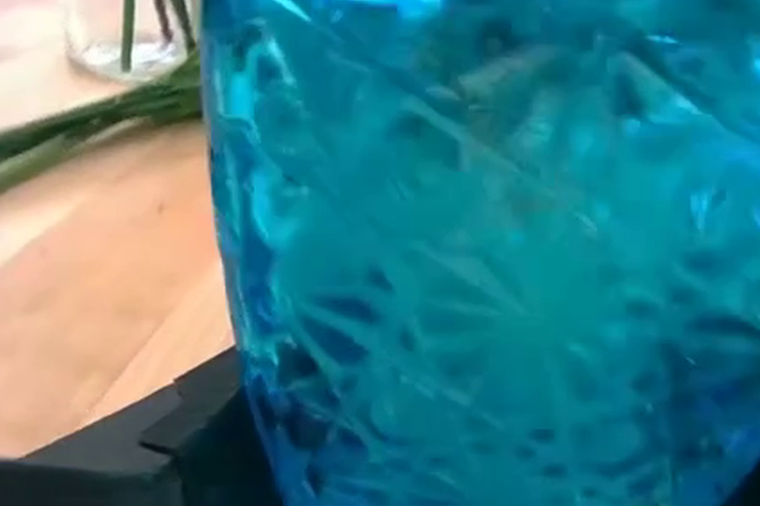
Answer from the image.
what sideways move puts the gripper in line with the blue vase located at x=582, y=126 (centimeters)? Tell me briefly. About 0.4 centimeters to the right, I think.
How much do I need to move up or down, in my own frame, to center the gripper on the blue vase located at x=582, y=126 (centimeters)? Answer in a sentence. Go 4.7 centimeters up.
